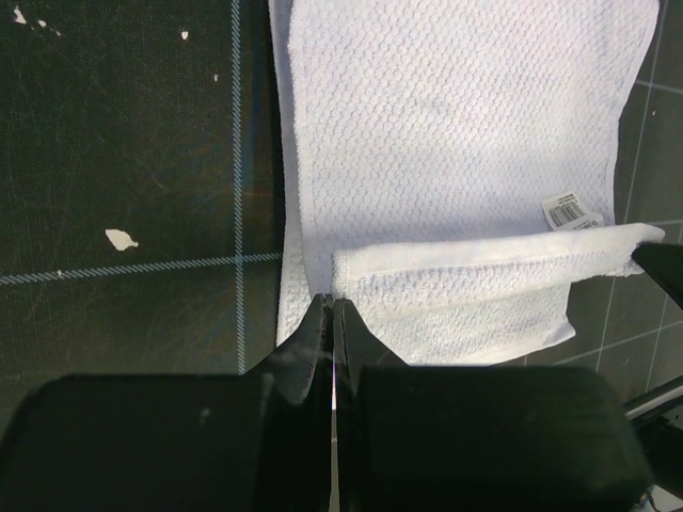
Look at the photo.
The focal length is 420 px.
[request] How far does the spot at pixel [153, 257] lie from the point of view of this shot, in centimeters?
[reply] It's 16.7 cm away.
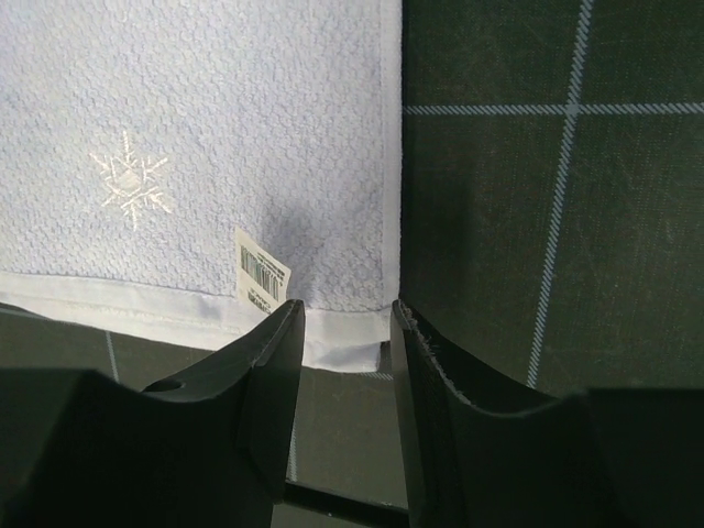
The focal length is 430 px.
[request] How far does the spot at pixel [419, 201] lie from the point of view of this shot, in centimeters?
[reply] It's 16.0 cm away.
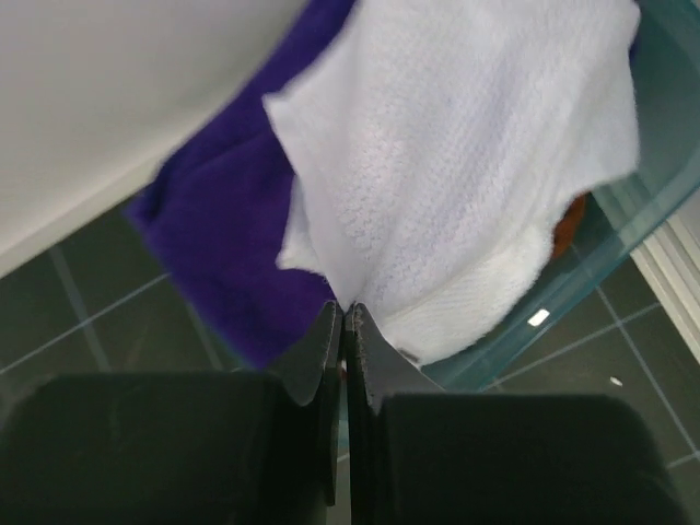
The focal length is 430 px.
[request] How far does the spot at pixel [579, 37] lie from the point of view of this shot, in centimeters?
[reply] It's 20.2 cm away.
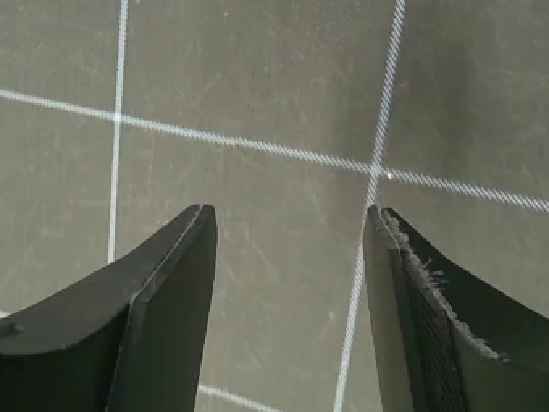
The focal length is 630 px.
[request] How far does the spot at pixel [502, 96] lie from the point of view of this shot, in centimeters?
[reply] It's 19.7 cm away.
